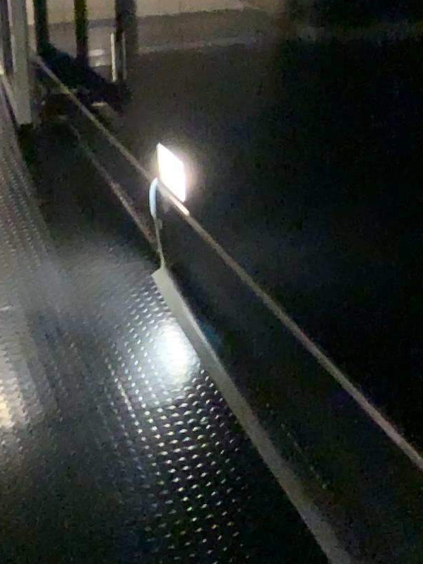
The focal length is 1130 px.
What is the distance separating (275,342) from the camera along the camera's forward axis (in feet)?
8.83

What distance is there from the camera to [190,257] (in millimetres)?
3292

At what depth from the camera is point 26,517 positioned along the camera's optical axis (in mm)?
2352

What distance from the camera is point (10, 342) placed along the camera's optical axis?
3008 millimetres

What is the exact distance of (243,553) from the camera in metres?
2.25

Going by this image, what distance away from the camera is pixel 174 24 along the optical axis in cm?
430

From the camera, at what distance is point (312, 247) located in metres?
2.35

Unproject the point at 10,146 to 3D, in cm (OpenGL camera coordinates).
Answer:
(-81, 55, -453)

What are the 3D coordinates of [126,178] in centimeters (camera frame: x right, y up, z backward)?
(-29, 35, -381)

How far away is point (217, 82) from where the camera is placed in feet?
8.90

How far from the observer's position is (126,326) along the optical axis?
310 cm
